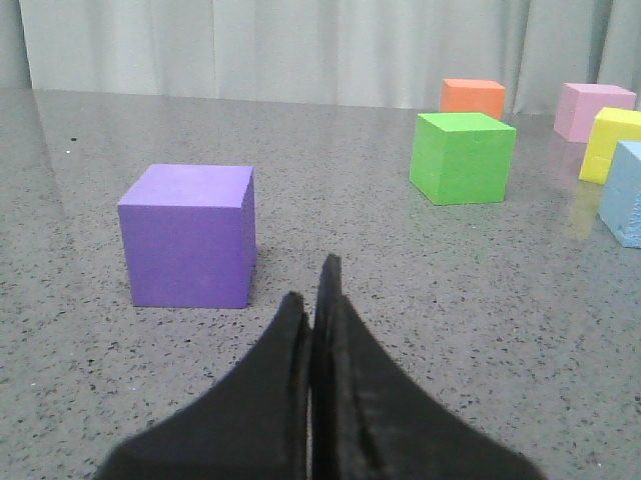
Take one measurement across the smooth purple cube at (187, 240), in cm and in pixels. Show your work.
Real size ≈ 8.2 cm
Endpoints: (187, 165), (187, 307)
Size in pixels = 307 − 165 = 142 px
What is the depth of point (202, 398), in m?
0.072
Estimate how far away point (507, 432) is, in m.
0.194
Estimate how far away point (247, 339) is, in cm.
23.8
